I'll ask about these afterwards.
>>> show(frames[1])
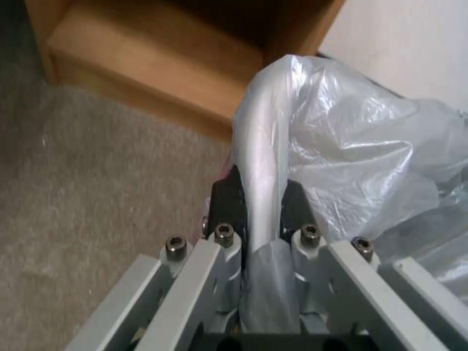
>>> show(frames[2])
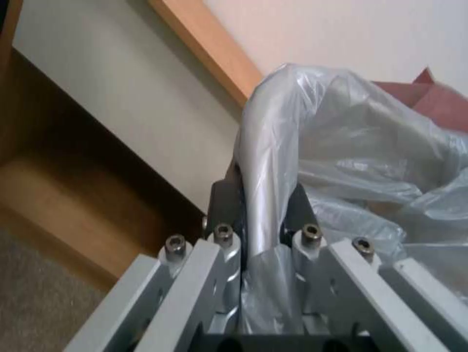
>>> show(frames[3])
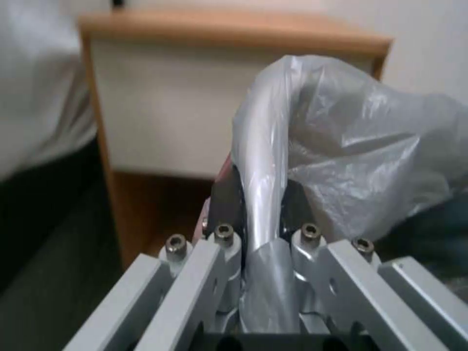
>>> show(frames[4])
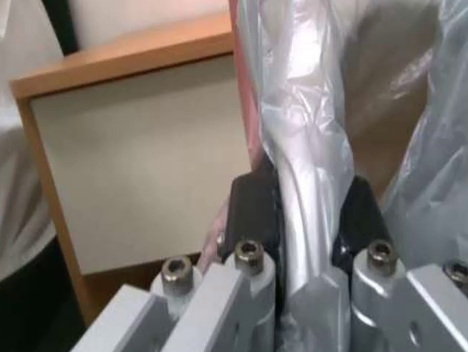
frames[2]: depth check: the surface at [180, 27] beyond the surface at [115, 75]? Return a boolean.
False
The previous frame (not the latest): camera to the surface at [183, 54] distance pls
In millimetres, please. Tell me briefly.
293 mm from the camera.
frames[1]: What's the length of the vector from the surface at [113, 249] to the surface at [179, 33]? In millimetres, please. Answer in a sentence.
The distance is about 327 mm.
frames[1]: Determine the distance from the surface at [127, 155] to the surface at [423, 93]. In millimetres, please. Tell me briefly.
Best guess: 847 mm.
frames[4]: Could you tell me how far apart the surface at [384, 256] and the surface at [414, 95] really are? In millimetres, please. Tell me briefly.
74 mm or so.
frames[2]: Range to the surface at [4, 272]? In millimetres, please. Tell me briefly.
400 mm, roughly.
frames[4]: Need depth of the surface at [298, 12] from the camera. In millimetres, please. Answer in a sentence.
The camera is 120 mm from the surface at [298, 12].
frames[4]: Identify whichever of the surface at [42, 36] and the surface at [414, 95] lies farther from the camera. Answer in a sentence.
The surface at [42, 36] is further away.
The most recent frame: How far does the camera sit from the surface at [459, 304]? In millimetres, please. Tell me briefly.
Depth: 69 mm.
